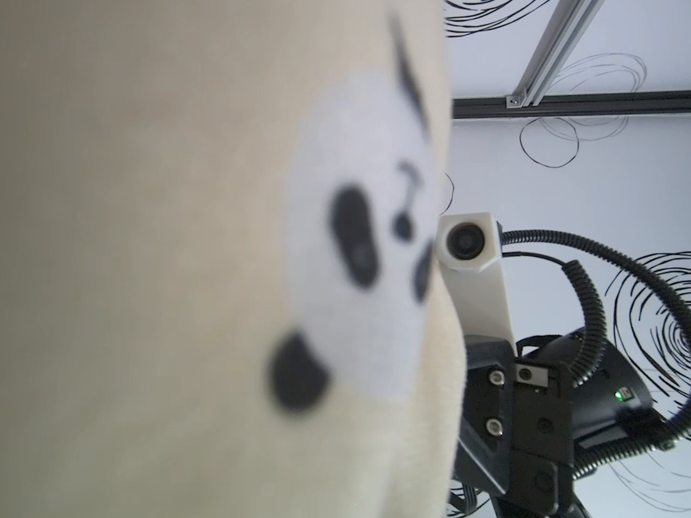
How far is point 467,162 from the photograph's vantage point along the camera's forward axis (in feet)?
2.40

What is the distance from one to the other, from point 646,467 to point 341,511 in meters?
0.78

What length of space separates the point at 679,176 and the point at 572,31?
1.232ft

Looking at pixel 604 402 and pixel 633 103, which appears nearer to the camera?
pixel 604 402

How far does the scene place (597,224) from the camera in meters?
0.68

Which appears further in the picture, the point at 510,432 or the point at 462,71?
the point at 462,71

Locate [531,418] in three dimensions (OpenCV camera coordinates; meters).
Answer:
(0.090, 0.073, 0.164)

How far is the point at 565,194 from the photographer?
2.290 ft

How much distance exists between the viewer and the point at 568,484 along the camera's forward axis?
15.8 cm

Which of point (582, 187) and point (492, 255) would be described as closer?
point (492, 255)

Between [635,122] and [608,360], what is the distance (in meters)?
0.77

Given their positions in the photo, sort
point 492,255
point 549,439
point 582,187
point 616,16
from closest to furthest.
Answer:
point 549,439
point 492,255
point 616,16
point 582,187

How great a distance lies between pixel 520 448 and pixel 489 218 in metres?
0.11

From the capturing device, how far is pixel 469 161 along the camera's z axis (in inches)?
28.82

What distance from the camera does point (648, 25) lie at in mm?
584

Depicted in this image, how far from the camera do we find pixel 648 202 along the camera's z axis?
0.68 m

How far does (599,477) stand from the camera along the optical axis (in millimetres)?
584

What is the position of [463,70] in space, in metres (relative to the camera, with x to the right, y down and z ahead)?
(0.242, -0.366, 0.669)

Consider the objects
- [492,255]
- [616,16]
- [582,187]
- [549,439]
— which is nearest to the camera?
[549,439]

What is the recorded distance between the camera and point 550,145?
2.392ft

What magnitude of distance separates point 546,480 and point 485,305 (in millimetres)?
79

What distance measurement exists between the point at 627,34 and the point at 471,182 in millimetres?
334

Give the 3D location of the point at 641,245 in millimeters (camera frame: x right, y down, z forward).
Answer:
(568, -26, 661)
